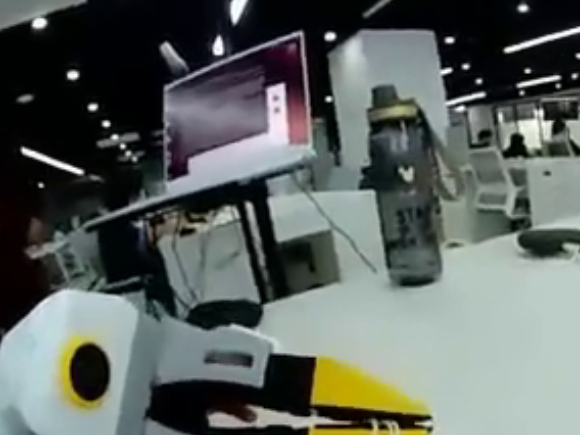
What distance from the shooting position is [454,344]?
0.323m

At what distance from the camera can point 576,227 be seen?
66.9cm

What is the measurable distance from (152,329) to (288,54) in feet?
2.315

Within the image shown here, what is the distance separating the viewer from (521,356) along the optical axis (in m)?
0.272

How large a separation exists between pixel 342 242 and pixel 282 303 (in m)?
1.680

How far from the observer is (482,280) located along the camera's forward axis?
47.7 cm

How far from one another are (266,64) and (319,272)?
1.641 meters

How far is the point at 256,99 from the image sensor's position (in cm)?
81.3

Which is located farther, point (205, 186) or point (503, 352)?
point (205, 186)

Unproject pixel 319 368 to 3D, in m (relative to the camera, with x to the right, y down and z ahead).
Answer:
(0.011, 0.065, 0.178)

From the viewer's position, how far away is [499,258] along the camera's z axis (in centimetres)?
56.9

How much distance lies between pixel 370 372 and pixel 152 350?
7.61 inches

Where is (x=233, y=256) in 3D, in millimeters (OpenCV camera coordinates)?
(-259, 171, 1968)

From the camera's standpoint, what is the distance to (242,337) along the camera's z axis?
188 millimetres

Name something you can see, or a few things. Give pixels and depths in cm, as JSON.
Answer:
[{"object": "dark bottle", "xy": [405, 184], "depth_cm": 49.1}, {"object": "monitor", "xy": [237, 103], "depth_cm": 83.3}]

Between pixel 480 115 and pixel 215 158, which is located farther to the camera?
pixel 480 115

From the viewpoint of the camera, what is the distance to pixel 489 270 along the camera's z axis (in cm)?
51.6

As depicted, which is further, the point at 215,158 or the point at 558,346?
the point at 215,158
